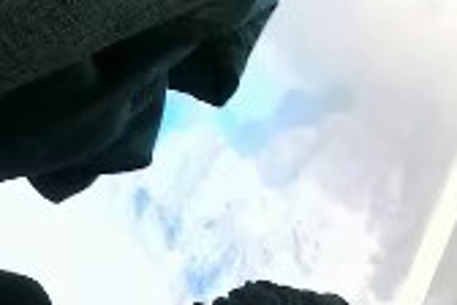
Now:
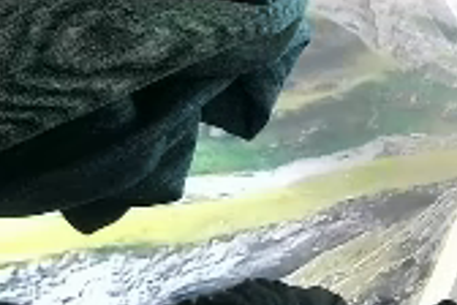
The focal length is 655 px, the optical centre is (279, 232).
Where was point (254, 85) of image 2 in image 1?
[221, 51]
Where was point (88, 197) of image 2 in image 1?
[55, 163]
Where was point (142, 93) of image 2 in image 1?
[106, 57]
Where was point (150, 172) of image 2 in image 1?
[117, 140]
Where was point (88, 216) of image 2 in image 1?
[56, 184]
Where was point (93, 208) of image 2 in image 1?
[61, 175]
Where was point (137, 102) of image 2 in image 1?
[100, 66]
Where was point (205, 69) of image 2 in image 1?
[169, 32]
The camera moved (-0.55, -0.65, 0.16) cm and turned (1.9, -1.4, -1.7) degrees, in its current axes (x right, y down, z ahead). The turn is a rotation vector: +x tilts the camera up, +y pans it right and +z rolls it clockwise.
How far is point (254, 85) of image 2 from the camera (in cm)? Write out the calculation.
Match in image 1: (221, 51)
Lens distortion: small
Without the rotation = (221, 51) rotated by (-1.9, 1.4, 1.7) degrees = (243, 73)
Shift in y = 73 - 85 = -12 px
Pixels from centre = 73 - 232 = -159 px
Depth = (focal length * move down - pixels from centre * move ahead) / shift = (655 * (-0.65) - (-159) * 0.16) / (-12) = (-425.75 - (-25.44)) / (-12) = -400.31 / (-12) = 33.4 cm
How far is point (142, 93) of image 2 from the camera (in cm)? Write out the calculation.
Match in image 1: (106, 57)
Lens distortion: small
Without the rotation = (106, 57) rotated by (-1.9, 1.4, 1.7) degrees = (129, 76)
Shift in y = 76 - 93 = -17 px
Pixels from centre = 76 - 232 = -156 px
Depth = (focal length * move down - pixels from centre * move ahead) / shift = (655 * (-0.65) - (-156) * 0.16) / (-17) = (-425.75 - (-24.96)) / (-17) = -400.79 / (-17) = 23.6 cm
